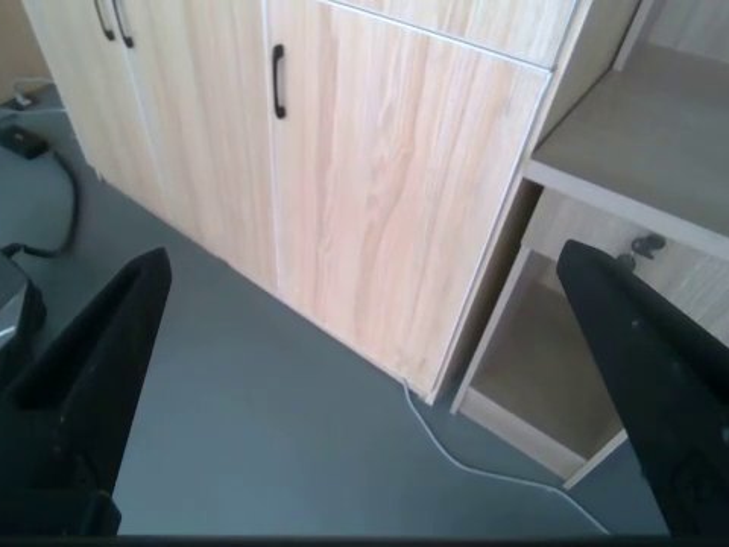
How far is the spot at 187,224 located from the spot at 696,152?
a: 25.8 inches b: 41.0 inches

b

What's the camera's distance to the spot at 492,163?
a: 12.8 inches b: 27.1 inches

b

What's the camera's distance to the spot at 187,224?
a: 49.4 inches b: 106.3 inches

a

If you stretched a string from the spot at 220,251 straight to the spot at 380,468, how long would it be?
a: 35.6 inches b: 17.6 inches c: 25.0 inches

c

